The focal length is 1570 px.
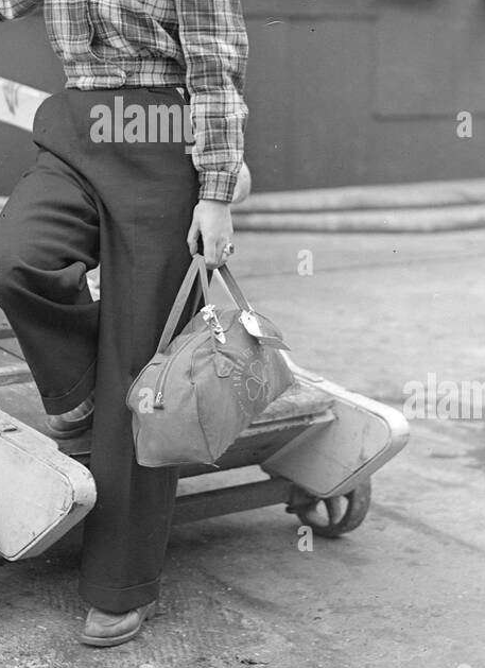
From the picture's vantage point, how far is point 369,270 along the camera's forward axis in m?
6.87

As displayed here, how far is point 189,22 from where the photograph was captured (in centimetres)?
292

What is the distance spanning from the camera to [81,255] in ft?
9.90

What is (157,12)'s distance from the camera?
2953 millimetres

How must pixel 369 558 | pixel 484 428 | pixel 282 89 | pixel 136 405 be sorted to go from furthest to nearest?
1. pixel 282 89
2. pixel 484 428
3. pixel 369 558
4. pixel 136 405

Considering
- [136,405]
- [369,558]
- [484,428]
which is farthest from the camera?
[484,428]

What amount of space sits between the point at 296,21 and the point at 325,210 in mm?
957

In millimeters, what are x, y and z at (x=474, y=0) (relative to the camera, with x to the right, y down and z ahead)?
(1277, -1824, 8570)

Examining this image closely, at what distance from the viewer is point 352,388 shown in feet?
16.5

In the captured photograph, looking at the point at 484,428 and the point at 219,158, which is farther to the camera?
the point at 484,428

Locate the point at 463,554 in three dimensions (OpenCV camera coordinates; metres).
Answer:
(0.51, 0.51, 3.77)

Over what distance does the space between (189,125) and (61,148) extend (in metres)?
0.26

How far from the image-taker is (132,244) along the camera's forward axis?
3.02 metres

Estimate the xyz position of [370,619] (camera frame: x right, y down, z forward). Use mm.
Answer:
(263, 587, 3352)

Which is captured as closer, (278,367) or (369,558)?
(278,367)

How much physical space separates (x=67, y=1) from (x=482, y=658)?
152 centimetres

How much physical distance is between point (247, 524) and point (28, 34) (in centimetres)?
353

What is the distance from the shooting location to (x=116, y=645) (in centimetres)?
311

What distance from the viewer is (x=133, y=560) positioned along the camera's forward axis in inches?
122

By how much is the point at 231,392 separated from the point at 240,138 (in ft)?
1.63

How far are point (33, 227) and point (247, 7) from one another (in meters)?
4.83

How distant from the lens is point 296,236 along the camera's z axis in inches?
295
